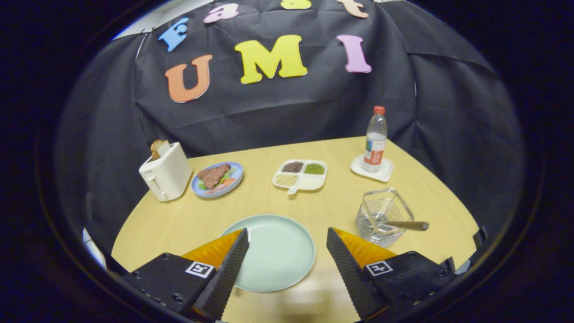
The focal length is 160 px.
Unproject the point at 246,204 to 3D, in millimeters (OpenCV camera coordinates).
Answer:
(-111, 133, 403)

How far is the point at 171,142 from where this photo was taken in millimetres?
792

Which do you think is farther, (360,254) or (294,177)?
(294,177)

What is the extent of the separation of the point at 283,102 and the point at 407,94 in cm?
79.5

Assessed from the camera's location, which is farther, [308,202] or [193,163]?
[193,163]

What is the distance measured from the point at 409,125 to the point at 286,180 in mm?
948

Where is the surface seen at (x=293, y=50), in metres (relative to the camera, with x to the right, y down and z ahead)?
(0.027, -0.684, 0.635)

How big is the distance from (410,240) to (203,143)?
40.43 inches

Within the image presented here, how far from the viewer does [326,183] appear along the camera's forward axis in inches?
17.34

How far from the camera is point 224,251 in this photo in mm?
93

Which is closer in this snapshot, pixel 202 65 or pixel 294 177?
pixel 294 177

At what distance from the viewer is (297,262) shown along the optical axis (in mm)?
227

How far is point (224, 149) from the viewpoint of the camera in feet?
2.862

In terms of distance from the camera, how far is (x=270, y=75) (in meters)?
0.705

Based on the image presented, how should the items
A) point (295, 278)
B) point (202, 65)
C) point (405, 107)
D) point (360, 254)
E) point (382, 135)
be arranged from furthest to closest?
point (405, 107), point (202, 65), point (382, 135), point (295, 278), point (360, 254)

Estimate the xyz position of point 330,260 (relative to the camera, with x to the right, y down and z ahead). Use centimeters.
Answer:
(7.8, 20.7, 22.4)

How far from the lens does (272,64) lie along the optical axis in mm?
673

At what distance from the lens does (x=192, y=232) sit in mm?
309

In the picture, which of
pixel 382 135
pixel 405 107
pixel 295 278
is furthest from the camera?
pixel 405 107

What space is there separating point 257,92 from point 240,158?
0.411m

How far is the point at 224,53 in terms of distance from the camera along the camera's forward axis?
0.600 meters

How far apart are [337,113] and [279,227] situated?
2.511 ft

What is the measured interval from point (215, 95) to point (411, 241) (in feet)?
3.363
